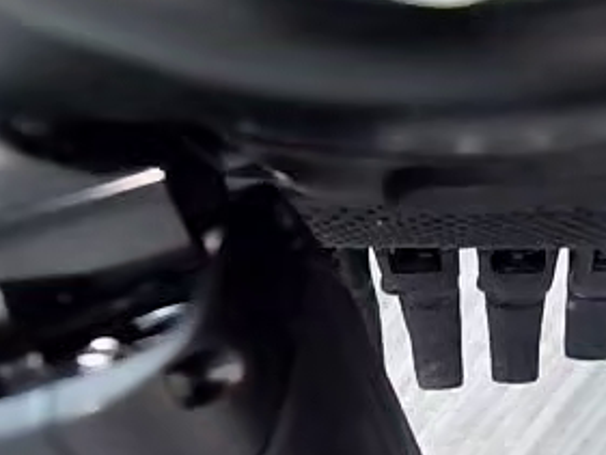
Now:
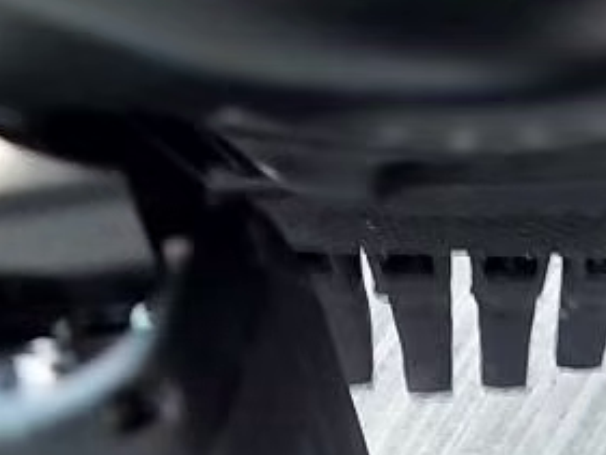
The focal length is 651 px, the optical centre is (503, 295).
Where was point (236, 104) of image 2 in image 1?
on the gripper
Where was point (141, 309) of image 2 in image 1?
moved
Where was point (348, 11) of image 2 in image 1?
on the gripper
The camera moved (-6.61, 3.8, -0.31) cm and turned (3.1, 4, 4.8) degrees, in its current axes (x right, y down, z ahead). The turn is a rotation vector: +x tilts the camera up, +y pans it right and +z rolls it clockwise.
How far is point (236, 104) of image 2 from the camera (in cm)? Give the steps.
In image 1: it moves with the camera, so can't triangulate
Depth by eye: about 5.0 cm
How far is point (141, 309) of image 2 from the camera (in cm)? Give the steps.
In image 1: it moved, so can't triangulate
Depth by eye: about 5.1 cm
